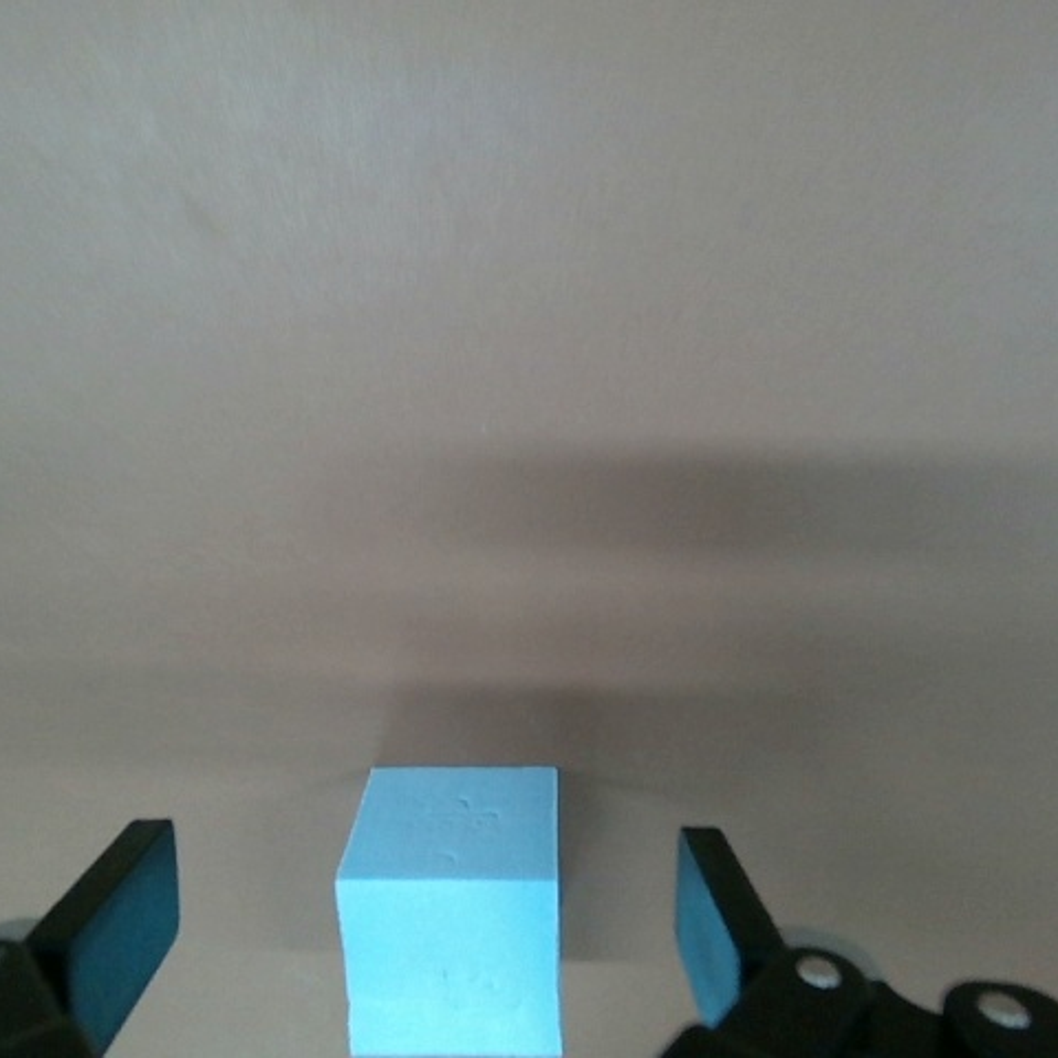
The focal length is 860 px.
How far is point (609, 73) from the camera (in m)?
0.226
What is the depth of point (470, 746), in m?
0.276
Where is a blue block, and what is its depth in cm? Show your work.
Position in the image: (452, 904)
Edges: (338, 912), (560, 912)
Size in pixels = 560 - 338 = 222 px
Real size: about 5.9 cm
Distance = focal length * real size / size in pixels = 860 * 5.9 / 222 = 22.9 cm
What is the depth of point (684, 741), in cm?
27.2
